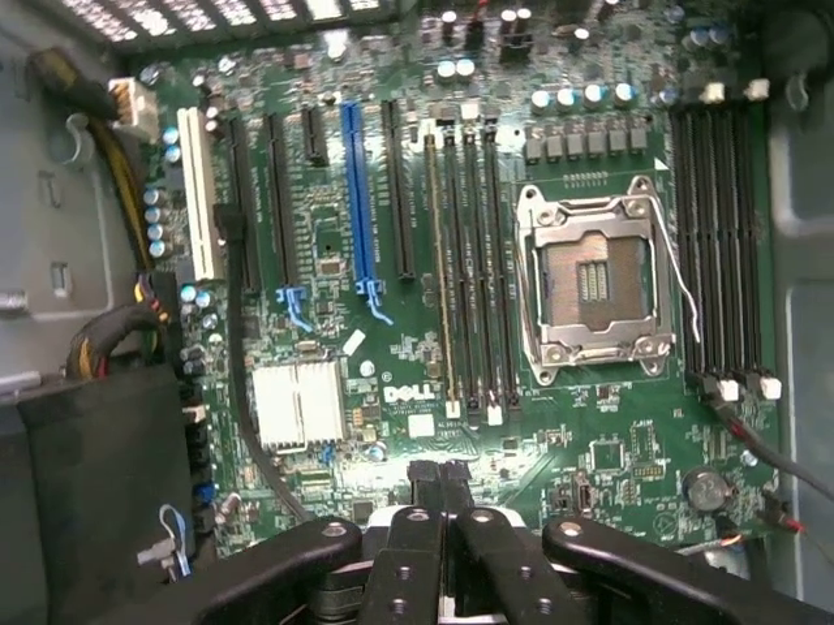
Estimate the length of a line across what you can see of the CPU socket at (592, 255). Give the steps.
True size ≈ 8.4 cm
Edge pixels: (588, 198), (601, 362)
Size in the image = √((601 − 588)² + (362 − 198)²) = 165 px
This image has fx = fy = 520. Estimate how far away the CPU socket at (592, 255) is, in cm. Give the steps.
Depth = focal length × true size / size in the image = 520 × 8.4 / 165 = 26.5 cm
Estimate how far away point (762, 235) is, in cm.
26.0
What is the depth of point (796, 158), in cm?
24.5
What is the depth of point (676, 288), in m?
0.263
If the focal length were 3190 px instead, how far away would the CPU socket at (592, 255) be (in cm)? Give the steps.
Depth = focal length × true size / size in the image = 3190 × 8.4 / 165 = 162.4 cm
